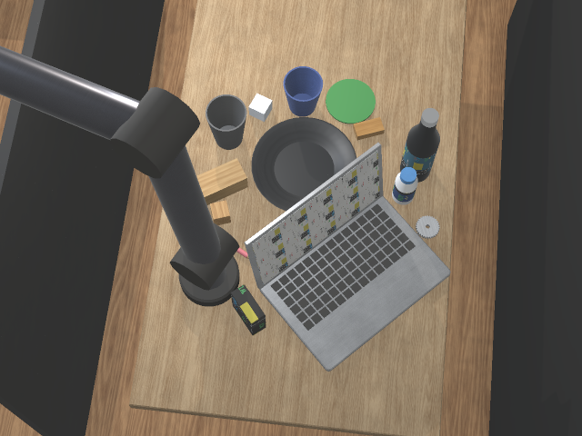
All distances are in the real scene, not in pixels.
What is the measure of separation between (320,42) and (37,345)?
0.843 meters

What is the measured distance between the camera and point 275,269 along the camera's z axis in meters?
1.938

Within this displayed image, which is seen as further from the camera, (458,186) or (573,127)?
(458,186)

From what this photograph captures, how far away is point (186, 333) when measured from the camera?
1939 millimetres

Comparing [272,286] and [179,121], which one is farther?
[272,286]

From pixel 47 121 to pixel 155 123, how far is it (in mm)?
677

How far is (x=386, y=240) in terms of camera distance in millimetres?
1994

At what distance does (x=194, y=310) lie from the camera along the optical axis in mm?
1956

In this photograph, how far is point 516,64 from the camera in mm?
2879

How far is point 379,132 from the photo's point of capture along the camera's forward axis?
6.811ft

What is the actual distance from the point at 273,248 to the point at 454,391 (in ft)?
3.410

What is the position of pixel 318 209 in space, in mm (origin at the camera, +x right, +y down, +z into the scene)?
(50, -15, 1882)

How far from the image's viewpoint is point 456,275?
9.293ft

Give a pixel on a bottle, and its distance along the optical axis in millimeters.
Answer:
(405, 186), 1961 millimeters

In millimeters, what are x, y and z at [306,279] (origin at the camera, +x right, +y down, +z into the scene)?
(28, 115, 1965)

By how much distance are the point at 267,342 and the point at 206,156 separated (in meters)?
0.395

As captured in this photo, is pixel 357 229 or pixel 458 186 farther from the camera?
pixel 458 186

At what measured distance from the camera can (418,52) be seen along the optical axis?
2.155 meters
